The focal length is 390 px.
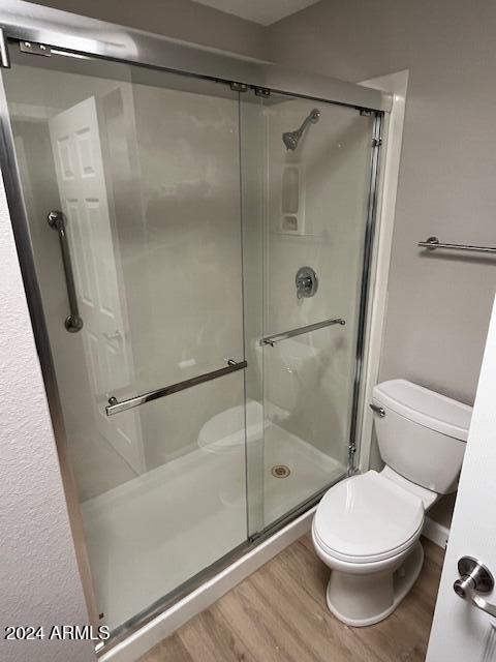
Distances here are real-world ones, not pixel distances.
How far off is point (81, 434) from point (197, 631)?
961 millimetres

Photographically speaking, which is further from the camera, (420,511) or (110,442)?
(110,442)

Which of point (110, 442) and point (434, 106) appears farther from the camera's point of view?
point (110, 442)

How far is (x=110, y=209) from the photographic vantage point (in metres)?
1.71

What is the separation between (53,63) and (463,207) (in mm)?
1494

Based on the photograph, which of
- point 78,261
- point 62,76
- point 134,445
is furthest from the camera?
point 134,445

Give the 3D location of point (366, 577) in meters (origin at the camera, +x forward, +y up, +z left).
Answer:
(1.43, -0.90, -0.43)

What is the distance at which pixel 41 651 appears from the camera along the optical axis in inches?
42.4

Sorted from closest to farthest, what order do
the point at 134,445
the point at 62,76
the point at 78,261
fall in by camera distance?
1. the point at 62,76
2. the point at 78,261
3. the point at 134,445

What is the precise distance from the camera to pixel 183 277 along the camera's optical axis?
201cm

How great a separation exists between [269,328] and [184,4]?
1.49m

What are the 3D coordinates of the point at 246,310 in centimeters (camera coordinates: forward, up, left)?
(187, 10, 1)

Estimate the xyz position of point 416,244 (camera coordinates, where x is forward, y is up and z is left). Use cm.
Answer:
(162, 36, -70)

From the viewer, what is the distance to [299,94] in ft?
4.53

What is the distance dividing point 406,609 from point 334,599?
11.4 inches

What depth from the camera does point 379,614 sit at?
1.49 meters

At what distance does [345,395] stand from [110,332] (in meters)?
1.24

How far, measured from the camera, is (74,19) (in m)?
0.84

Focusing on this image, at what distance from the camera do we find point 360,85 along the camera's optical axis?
4.92 ft

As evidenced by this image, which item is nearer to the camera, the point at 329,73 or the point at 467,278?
the point at 467,278

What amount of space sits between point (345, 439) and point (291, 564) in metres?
0.68

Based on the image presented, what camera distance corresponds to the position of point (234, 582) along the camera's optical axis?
163 cm

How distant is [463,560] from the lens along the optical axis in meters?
0.68
